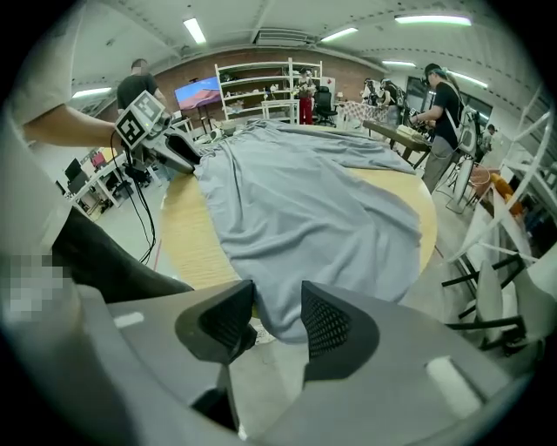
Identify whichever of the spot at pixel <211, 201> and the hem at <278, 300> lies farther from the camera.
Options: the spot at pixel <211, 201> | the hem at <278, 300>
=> the spot at pixel <211, 201>
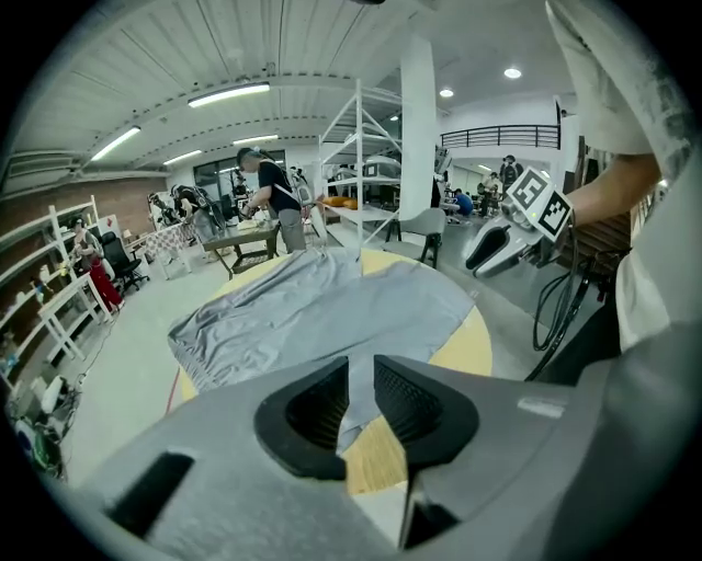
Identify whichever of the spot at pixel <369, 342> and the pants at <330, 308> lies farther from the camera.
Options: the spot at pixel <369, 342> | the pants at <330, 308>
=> the pants at <330, 308>
